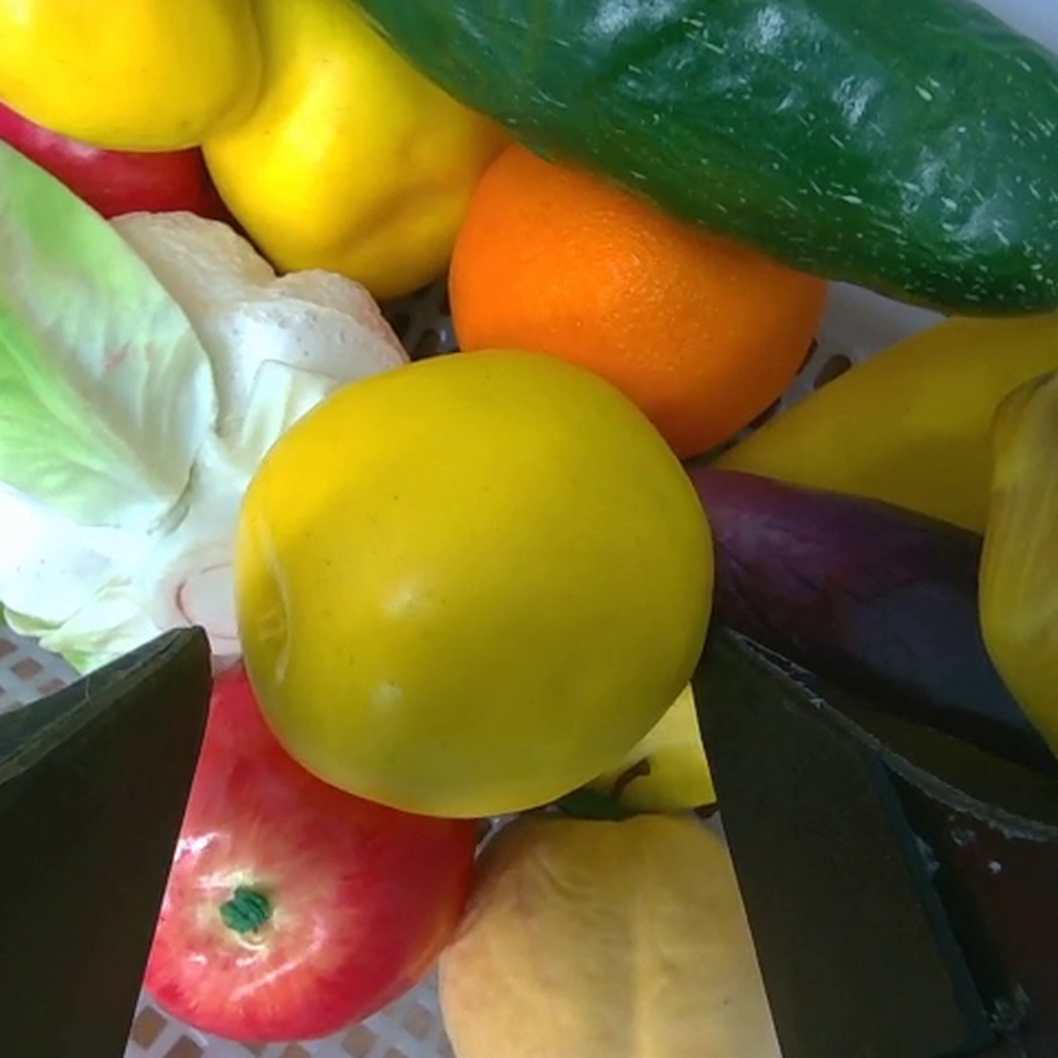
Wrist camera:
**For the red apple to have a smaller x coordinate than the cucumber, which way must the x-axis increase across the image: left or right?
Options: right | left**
right

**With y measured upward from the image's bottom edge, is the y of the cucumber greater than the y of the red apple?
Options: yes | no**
yes

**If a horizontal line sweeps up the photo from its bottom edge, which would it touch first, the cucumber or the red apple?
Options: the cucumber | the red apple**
the red apple

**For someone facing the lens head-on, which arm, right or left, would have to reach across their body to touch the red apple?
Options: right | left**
left

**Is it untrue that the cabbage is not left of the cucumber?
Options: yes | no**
yes

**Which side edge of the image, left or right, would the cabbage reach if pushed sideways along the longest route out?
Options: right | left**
right

